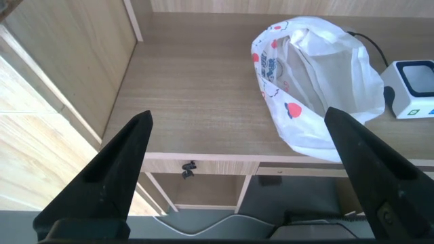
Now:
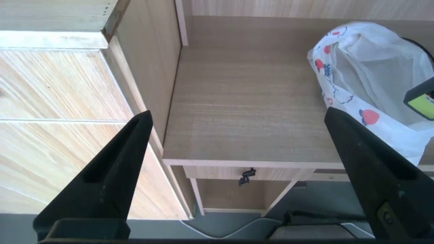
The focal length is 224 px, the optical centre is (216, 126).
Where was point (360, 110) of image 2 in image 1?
[285, 104]
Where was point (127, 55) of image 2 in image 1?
[26, 45]
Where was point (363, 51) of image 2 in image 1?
[312, 45]
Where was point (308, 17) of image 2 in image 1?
[268, 14]
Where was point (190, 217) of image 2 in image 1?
[162, 214]
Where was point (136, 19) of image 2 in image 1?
[45, 11]
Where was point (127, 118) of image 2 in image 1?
[48, 109]
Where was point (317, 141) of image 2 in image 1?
[255, 134]
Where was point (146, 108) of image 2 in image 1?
[68, 100]
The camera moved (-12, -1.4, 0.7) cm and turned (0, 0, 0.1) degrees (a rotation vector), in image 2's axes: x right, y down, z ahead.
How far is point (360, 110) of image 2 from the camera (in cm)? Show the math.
In image 1: (285, 104)
Lens distortion: small
Without the rotation = (285, 104) rotated by (0, 0, -0.1) degrees = (285, 104)
Shift in x = 285 - 360 = -75 px
Pixels from centre = 285 - 216 = 69 px
Depth = (focal length * move right - pixels from centre * move ahead) / shift = (224 * (-12) - 69 * 0.7) / (-75) = (-2688 - 48.3) / (-75) = -2736.3 / (-75) = 36.5 cm
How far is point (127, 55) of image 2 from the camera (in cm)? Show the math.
In image 1: (26, 45)
Lens distortion: small
Without the rotation = (26, 45) rotated by (0, 0, -0.1) degrees = (26, 45)
Shift in x = 26 - 127 = -101 px
Pixels from centre = 26 - 216 = -190 px
Depth = (focal length * move right - pixels from centre * move ahead) / shift = (224 * (-12) - (-190) * 0.7) / (-101) = (-2688 - (-133)) / (-101) = -2555 / (-101) = 25.3 cm
